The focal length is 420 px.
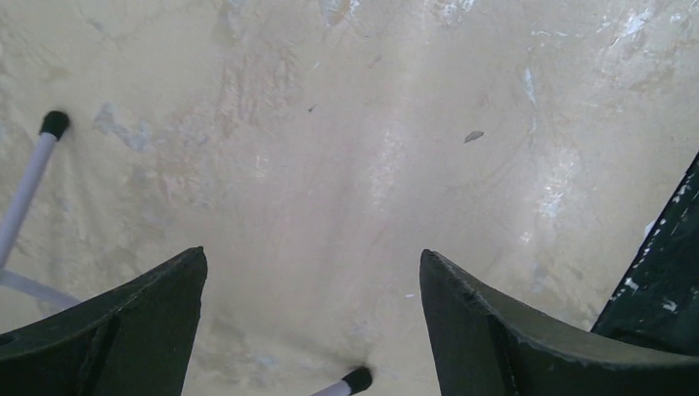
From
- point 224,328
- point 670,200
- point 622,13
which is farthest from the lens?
point 224,328

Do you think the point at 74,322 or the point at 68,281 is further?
the point at 68,281

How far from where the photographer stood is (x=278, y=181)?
35.9cm

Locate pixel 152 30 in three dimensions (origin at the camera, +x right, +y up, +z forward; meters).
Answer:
(-0.163, 0.138, 0.336)

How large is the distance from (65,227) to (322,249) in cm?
28.1

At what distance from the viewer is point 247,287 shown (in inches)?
15.94

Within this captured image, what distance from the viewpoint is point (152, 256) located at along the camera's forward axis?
0.417 m

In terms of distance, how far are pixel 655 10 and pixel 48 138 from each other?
0.474 meters

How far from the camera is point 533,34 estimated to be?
281 millimetres

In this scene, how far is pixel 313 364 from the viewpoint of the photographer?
41.9 centimetres

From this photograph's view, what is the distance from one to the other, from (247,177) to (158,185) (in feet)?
0.305

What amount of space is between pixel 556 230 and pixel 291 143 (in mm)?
217

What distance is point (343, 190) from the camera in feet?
1.144

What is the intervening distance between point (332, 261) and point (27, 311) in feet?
1.303

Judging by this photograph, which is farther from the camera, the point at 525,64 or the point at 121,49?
the point at 121,49

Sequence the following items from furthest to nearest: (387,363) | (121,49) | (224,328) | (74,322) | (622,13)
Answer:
(224,328) > (387,363) > (121,49) > (622,13) > (74,322)

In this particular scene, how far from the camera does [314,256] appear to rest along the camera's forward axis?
37.7cm

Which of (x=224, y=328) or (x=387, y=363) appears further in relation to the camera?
(x=224, y=328)

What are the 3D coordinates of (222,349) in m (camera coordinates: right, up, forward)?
(-0.134, -0.159, 0.440)

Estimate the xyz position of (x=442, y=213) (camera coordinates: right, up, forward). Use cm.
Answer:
(7.4, -1.2, 33.8)

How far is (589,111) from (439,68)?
0.106 metres

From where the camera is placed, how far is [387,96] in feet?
1.034

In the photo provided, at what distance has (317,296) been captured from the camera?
0.390m
